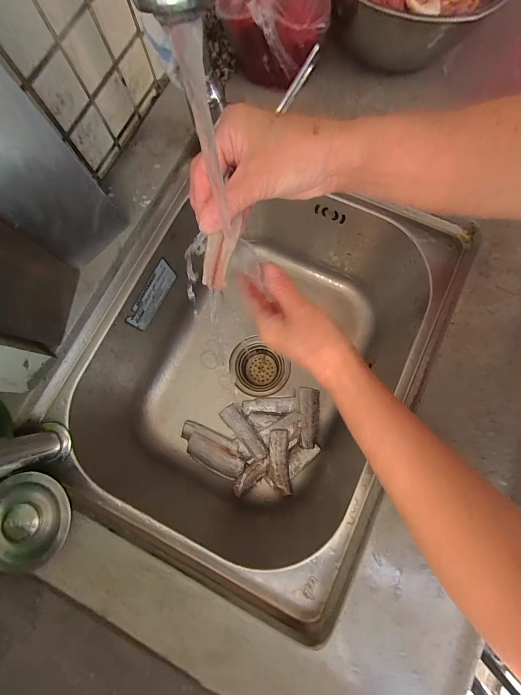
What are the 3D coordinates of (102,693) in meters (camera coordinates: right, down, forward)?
(-0.116, 0.254, 0.219)

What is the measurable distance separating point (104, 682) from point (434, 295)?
1.539ft

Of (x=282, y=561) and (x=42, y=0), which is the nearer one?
(x=42, y=0)

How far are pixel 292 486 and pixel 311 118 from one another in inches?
18.24

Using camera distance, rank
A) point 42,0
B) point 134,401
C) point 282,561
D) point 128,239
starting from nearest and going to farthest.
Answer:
point 42,0 < point 128,239 < point 282,561 < point 134,401

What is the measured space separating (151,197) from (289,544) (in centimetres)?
50.0

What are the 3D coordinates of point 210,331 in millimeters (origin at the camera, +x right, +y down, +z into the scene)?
(-92, -30, 545)

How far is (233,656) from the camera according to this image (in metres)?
0.27

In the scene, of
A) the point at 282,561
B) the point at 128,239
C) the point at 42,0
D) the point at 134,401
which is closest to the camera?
the point at 42,0

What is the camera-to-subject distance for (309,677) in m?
0.26

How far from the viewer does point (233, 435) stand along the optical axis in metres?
0.51

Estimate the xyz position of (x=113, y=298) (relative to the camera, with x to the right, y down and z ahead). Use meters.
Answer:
(-0.178, -0.060, 0.361)

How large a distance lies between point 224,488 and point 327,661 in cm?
24.5

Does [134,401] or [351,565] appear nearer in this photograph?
[351,565]

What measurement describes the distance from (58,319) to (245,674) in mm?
383

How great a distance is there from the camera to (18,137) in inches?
9.30

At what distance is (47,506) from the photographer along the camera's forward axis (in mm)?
288

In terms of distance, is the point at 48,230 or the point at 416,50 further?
the point at 416,50

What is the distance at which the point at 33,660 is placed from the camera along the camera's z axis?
0.715 ft

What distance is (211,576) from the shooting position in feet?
0.95

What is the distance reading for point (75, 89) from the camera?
291 mm

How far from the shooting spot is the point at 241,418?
50.5cm

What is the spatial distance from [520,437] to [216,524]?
0.38 meters
